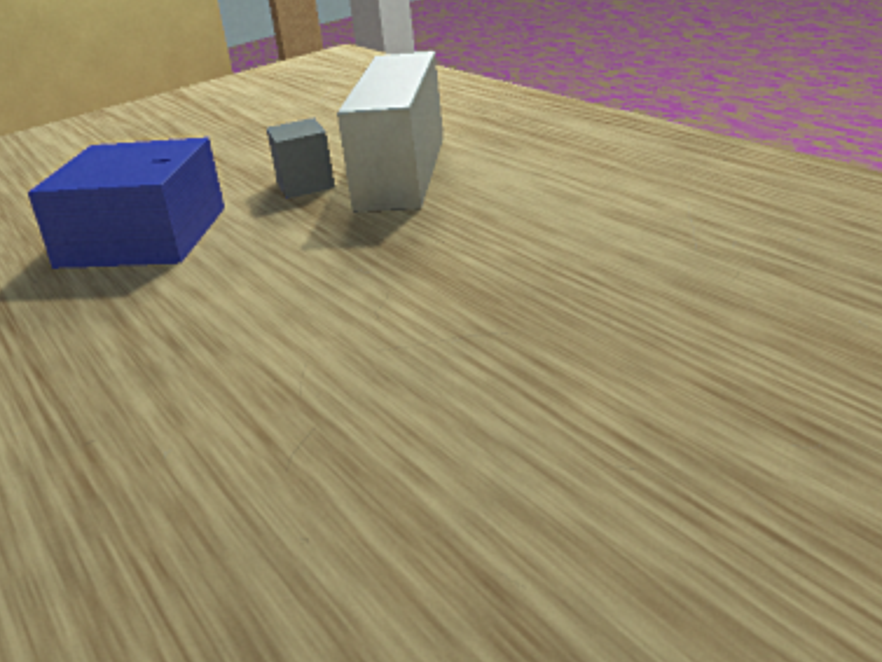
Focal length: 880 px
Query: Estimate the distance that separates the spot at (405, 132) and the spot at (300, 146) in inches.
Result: around 3.1 inches
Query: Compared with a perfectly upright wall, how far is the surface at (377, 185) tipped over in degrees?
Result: around 0 degrees
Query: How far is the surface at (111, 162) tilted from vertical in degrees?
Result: around 90 degrees
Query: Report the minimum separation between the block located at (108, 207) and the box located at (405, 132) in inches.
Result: around 3.2 inches
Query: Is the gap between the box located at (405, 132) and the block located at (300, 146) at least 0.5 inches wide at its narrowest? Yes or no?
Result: yes
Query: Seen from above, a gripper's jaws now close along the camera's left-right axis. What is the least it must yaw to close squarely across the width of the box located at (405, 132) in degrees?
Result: around 10 degrees
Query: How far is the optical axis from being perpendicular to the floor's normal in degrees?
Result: around 31 degrees
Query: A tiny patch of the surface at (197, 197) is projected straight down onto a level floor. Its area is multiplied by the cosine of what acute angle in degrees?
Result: around 90 degrees
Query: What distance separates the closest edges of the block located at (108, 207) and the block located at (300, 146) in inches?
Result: around 1.4 inches
